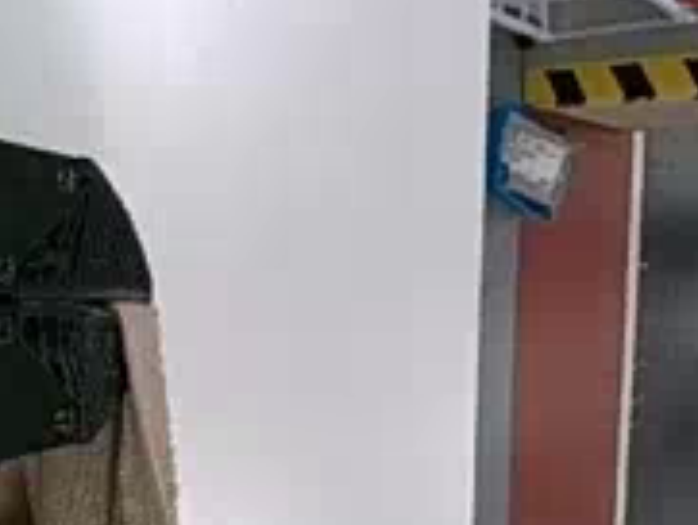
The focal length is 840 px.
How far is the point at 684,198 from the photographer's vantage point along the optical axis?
3.463 metres

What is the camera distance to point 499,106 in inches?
84.99

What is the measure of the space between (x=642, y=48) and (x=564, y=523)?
1.523 m

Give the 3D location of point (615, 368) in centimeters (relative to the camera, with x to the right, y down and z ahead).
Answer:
(96.5, 38.4, 293.5)

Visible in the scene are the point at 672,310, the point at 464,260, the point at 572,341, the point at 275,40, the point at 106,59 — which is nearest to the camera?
the point at 106,59

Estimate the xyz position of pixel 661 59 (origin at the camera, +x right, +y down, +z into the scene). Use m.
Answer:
(0.768, -0.497, 2.003)

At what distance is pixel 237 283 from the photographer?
41.8 cm

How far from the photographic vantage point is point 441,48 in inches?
20.88

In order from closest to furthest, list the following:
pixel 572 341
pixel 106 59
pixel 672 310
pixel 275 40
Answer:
1. pixel 106 59
2. pixel 275 40
3. pixel 572 341
4. pixel 672 310

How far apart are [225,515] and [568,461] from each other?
242.3 cm

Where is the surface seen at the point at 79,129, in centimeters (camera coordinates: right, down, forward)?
(-10.8, -5.3, 35.2)

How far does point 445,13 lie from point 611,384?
2617mm

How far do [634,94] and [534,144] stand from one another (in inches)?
11.43

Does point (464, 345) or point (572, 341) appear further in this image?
point (572, 341)

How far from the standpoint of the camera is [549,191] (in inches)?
83.90

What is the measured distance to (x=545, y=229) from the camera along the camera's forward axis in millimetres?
2424

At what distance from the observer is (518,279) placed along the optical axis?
231.1 centimetres

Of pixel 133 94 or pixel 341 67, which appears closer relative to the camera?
pixel 133 94

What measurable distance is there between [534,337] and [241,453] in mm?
2070

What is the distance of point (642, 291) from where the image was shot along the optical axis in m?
3.105

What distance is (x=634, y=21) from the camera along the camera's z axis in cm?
201.9

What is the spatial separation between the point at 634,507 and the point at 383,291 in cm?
307.4

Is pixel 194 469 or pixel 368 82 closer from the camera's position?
pixel 194 469
